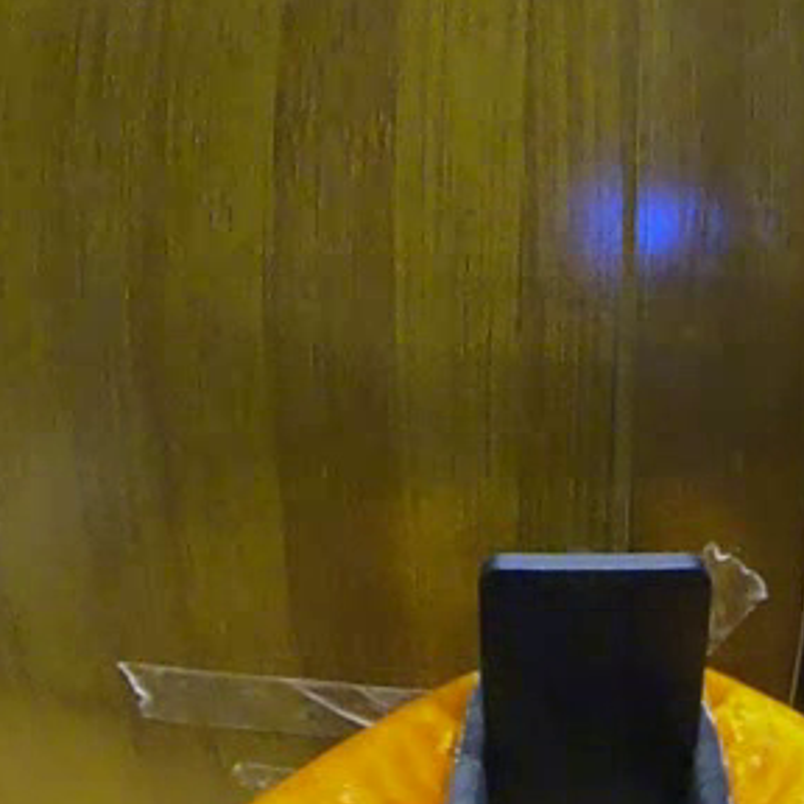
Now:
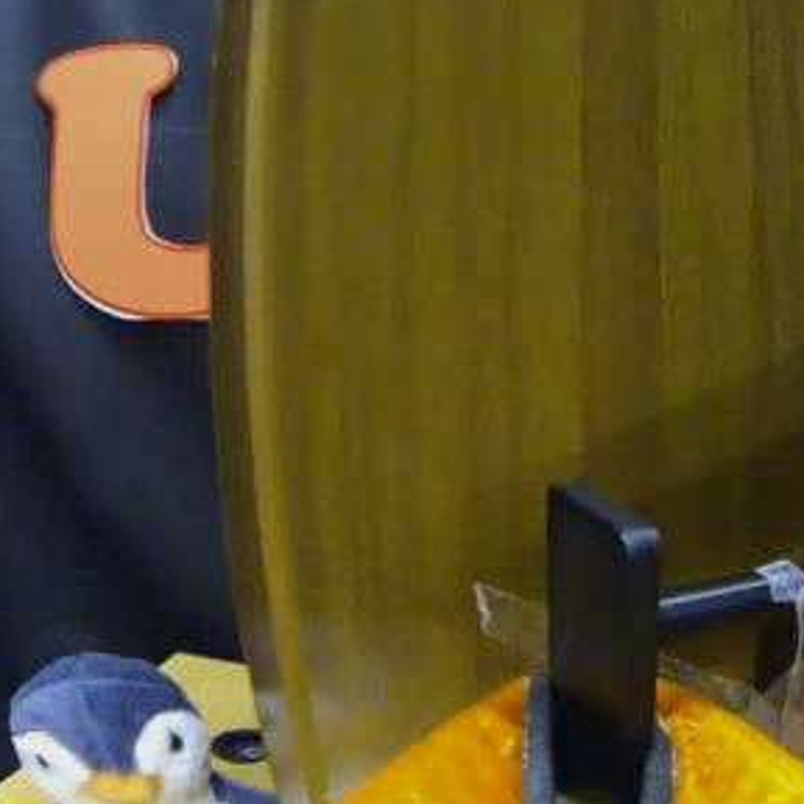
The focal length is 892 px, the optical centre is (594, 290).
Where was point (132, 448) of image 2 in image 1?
out of view
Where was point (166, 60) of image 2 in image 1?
out of view
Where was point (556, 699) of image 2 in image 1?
on the gripper
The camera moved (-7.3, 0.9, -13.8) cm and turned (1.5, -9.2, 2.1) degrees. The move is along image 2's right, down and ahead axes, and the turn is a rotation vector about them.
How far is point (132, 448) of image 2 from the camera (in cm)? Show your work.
In image 1: out of view, so can't triangulate
Depth by eye ≈ 74.7 cm
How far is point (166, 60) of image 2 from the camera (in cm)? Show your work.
In image 1: out of view, so can't triangulate
Depth by eye ≈ 72.9 cm
